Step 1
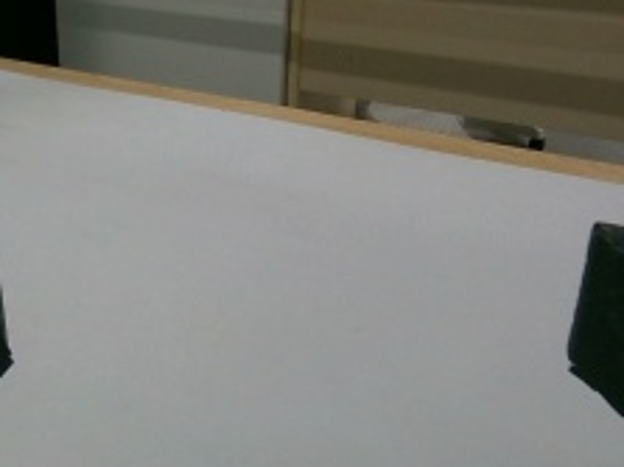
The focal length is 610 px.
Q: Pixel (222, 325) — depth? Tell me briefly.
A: Somewhere near 25.6cm.
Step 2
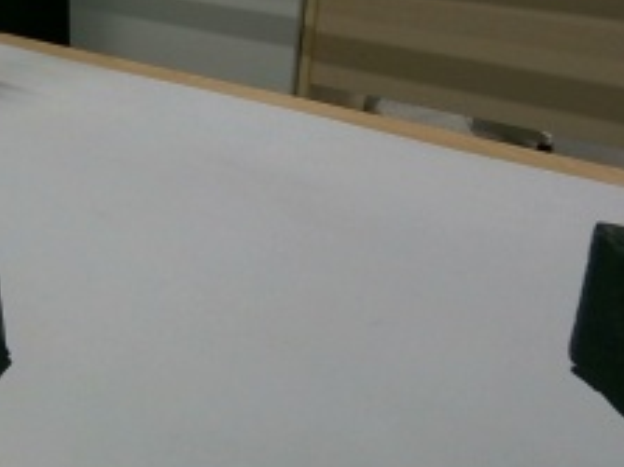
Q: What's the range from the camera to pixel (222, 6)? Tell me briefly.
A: Maybe 156.9cm.
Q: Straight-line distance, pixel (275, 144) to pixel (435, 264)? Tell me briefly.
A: 16.2cm or so.
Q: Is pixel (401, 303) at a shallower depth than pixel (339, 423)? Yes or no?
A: no
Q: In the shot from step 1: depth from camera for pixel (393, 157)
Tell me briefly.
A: Around 43.2cm.
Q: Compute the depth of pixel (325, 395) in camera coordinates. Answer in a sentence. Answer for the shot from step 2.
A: The camera is 22.1cm from pixel (325, 395).
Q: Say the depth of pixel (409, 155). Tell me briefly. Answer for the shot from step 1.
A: Roughly 43.8cm.
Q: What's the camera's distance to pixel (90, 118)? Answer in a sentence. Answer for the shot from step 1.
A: It's roughly 46.9cm from the lens.
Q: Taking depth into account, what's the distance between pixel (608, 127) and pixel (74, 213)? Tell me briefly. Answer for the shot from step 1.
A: About 135.3cm.
